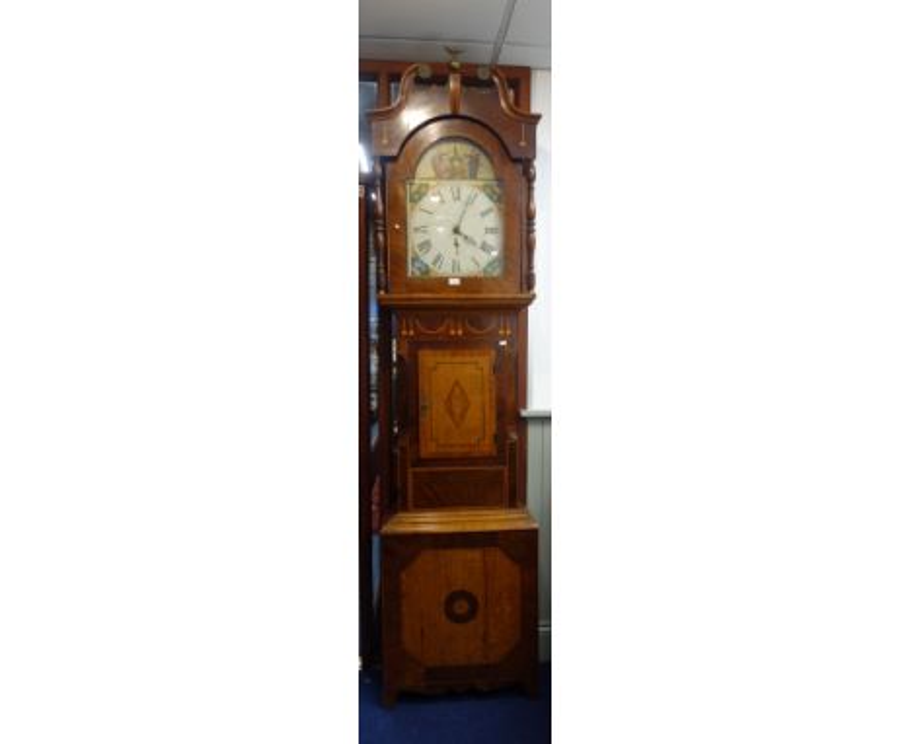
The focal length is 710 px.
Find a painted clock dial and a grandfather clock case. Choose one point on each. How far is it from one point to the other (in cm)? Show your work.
Painted clock dial: at (455, 213), depth ≈ 249.4 cm
Grandfather clock case: at (453, 384), depth ≈ 254.5 cm
Difference in the image plane ≈ 60.7 cm
Depth difference = 254.5 - 249.4 = 5.1 cm
Straight-line distance = √(difference in the image plane² + depth difference²) = √(60.7² + 5.1²) = 60.9 cm
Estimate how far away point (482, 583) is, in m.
2.519
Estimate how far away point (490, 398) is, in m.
2.558
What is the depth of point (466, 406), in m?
2.552
